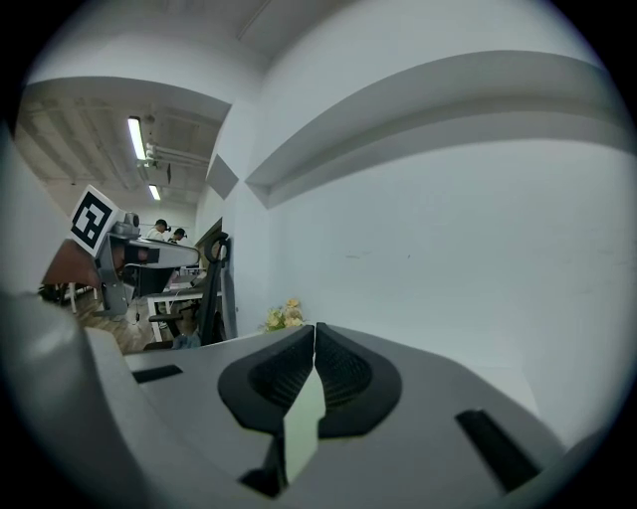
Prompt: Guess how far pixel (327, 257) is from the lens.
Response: ~21.6 inches

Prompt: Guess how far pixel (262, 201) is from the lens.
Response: ~33.4 inches

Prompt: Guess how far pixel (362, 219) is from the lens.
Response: ~17.9 inches

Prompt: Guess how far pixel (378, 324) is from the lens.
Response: ~16.2 inches

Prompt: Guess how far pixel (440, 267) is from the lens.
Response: ~12.2 inches

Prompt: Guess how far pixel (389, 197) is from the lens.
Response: ~15.6 inches

